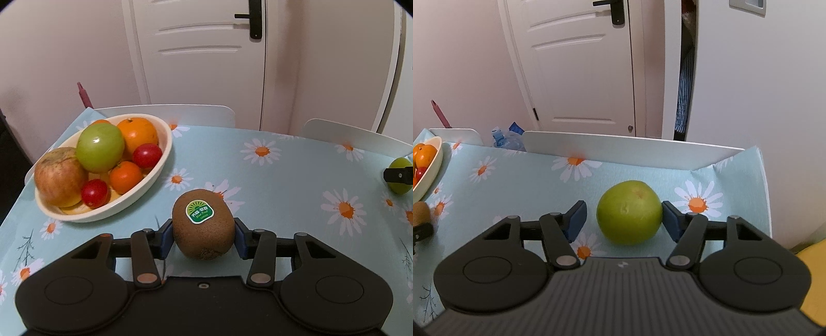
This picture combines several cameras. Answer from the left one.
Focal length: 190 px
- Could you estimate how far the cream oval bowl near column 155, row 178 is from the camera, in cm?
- The cream oval bowl near column 155, row 178 appears at a camera distance of 19.8 cm.
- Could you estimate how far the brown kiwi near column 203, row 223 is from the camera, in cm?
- The brown kiwi near column 203, row 223 appears at a camera distance of 12.4 cm.
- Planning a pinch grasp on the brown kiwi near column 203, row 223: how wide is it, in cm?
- The brown kiwi near column 203, row 223 is roughly 4.2 cm across.
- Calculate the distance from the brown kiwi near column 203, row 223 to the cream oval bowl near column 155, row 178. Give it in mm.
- Taking depth into account, the brown kiwi near column 203, row 223 and the cream oval bowl near column 155, row 178 are 95 mm apart.
